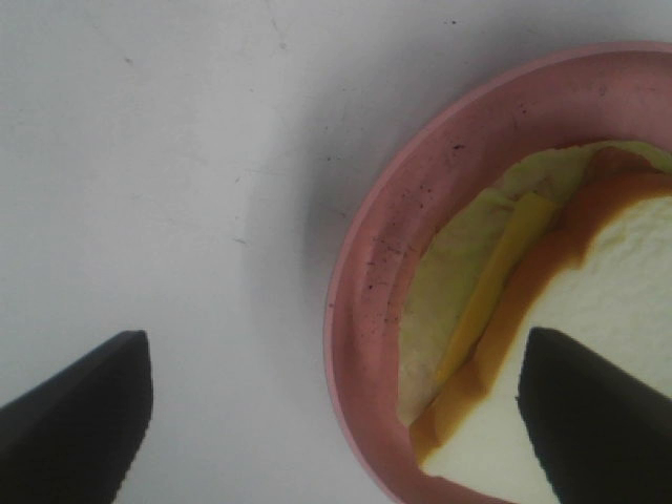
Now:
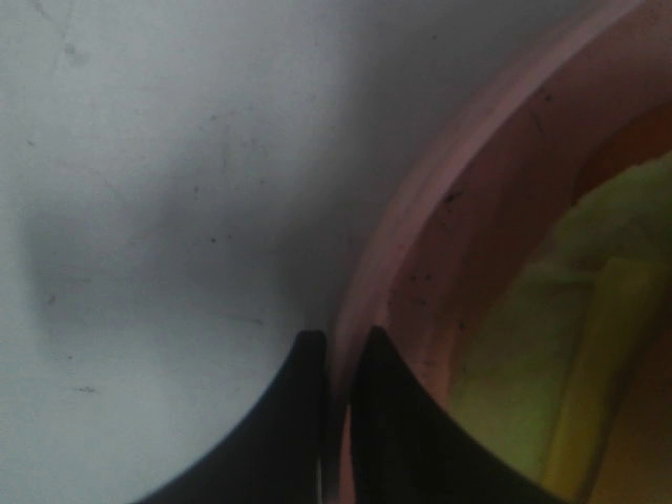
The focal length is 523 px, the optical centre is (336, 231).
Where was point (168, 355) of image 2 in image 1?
[290, 225]
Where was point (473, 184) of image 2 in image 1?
[477, 143]
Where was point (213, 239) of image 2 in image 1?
[329, 158]
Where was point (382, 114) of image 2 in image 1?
[432, 101]
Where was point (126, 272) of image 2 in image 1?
[280, 169]
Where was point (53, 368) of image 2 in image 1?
[228, 220]
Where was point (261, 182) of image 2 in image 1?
[361, 129]
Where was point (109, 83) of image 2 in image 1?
[297, 65]
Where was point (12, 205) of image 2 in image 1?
[234, 121]
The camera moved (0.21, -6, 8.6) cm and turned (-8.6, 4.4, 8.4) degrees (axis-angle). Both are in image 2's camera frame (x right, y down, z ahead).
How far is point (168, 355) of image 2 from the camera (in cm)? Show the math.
In image 1: (290, 225)
Lens distortion: small
Corrected for the turn = (290, 225) rotated by (8.6, -4.4, -8.4) degrees = (242, 156)
Disparity in y = 156 - 355 = -199 px
Pixels from centre = 156 - 231 = -75 px
Depth = (focal length * move down - pixels from centre * move ahead) / disparity = (523 * (-6) - (-75) * 8.6) / (-199) = (-3138 - (-645)) / (-199) = -2493 / (-199) = 12.5 cm
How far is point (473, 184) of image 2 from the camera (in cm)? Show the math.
In image 1: (477, 143)
Lens distortion: small
Corrected for the turn = (477, 143) rotated by (8.6, -4.4, -8.4) degrees = (419, 44)
Disparity in y = 44 - 184 = -140 px
Pixels from centre = 44 - 231 = -187 px
Depth = (focal length * move down - pixels from centre * move ahead) / disparity = (523 * (-6) - (-187) * 8.6) / (-140) = (-3138 - (-1608.2)) / (-140) = -1529.8 / (-140) = 10.9 cm
